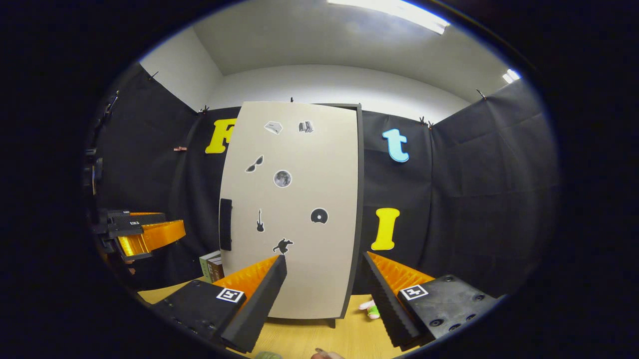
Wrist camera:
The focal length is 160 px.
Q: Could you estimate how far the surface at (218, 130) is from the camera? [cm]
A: 87.4
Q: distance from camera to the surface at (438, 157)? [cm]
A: 83.1
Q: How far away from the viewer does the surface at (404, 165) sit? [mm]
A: 864
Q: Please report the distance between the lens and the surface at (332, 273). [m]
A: 0.339
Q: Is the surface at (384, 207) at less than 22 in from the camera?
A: no
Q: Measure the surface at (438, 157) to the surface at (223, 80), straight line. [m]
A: 2.080
